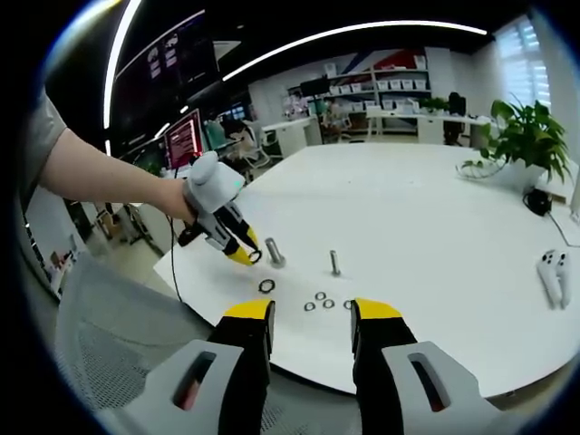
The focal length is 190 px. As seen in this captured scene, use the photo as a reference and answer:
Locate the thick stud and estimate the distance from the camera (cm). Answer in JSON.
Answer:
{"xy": [273, 252], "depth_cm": 37.8}

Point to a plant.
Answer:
(526, 136)

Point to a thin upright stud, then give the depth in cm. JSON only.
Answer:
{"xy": [334, 263], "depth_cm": 32.5}

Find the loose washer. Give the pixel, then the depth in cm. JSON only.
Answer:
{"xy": [266, 286], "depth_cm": 35.4}

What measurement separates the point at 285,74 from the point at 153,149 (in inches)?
179.64

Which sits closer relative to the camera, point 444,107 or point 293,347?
point 293,347

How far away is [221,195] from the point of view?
23.7 centimetres

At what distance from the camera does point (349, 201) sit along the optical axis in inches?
21.93

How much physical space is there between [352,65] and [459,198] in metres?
5.746

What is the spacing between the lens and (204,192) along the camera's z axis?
0.226 meters

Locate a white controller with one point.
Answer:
[553,272]

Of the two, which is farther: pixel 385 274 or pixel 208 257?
pixel 208 257

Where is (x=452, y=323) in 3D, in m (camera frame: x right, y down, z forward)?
(0.224, 0.163, 0.192)

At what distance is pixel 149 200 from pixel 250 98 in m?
6.940

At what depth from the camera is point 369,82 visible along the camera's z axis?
4.179 meters

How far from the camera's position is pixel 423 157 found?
75.5 cm

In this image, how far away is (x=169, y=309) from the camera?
0.322 metres

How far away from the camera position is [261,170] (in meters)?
3.517

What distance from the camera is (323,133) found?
416.7 centimetres

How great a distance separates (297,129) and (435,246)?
3.753m

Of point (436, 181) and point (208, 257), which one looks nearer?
point (208, 257)

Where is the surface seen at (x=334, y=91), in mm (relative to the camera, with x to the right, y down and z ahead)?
(893, -3774, 4821)
